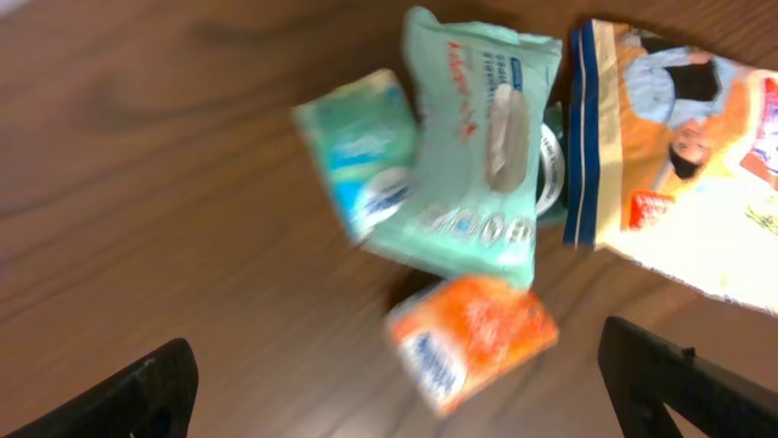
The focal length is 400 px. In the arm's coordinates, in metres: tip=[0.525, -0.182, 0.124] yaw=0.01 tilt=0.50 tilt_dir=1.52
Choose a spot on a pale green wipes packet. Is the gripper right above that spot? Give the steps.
Pale green wipes packet: pixel (460, 229)
Where the gripper would land: (378, 295)
Gap right in the picture ~ 0.032 m
Gap up in the picture ~ 0.035 m
Picture right, in the arm's axes = (cos(yaw), sin(yaw)) = (cos(0.01), sin(0.01)) = (1.000, 0.010)
Picture up, in the arm's axes = (-sin(yaw), cos(yaw)) = (-0.010, 1.000)
Move = gap right * picture right + gap up * picture up = 0.032 * (1.000, 0.010) + 0.035 * (-0.010, 1.000) = (0.032, 0.035) m
New position = tip + move = (0.525, -0.182) + (0.032, 0.035) = (0.557, -0.147) m
Distance to move = sqrt(0.032**2 + 0.035**2) = 0.047 m
Lined up (within 0.02 m)? 0.047 >= 0.02, so no
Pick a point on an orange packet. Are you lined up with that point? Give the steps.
Orange packet: pixel (468, 329)
Where the gripper would land: (378, 295)
Gap right in the picture ~ 0.044 m
Gap up in the picture ~ -0.012 m
Picture right, in the arm's axes = (cos(yaw), sin(yaw)) = (cos(0.01), sin(0.01)) = (1.000, 0.010)
Picture up, in the arm's axes = (-sin(yaw), cos(yaw)) = (-0.010, 1.000)
Move = gap right * picture right + gap up * picture up = 0.044 * (1.000, 0.010) + (-0.012) * (-0.010, 1.000) = (0.044, -0.012) m
New position = tip + move = (0.525, -0.182) + (0.044, -0.012) = (0.569, -0.194) m
Distance to move = sqrt(0.044**2 + (-0.012)**2) = 0.046 m
Lined up (within 0.02 m)? 0.046 >= 0.02, so no
